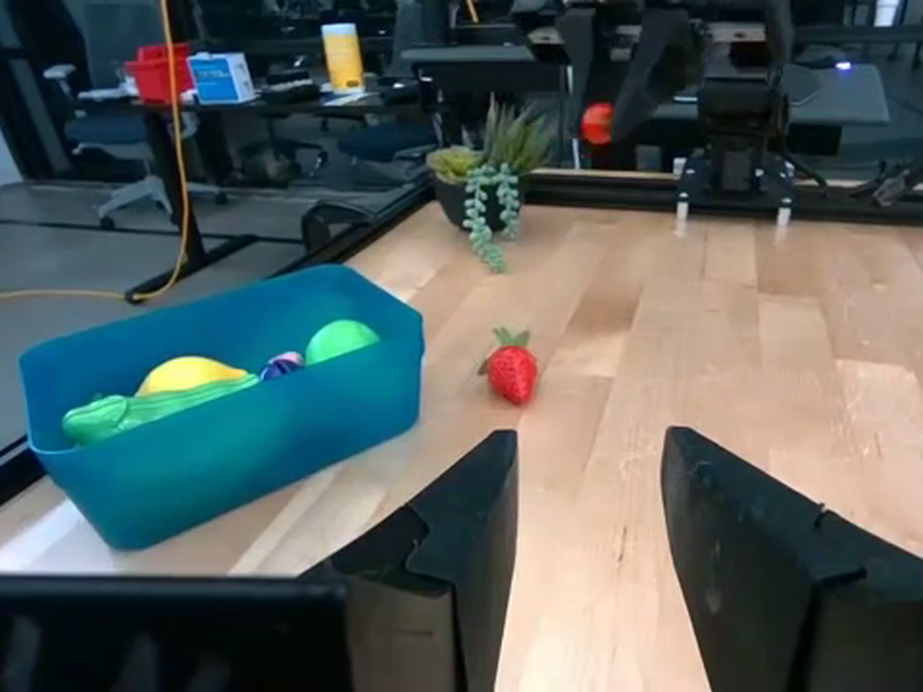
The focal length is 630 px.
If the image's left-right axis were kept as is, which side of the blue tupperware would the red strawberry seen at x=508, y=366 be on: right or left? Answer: right
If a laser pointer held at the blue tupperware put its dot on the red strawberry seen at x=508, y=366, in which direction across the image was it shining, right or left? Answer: right
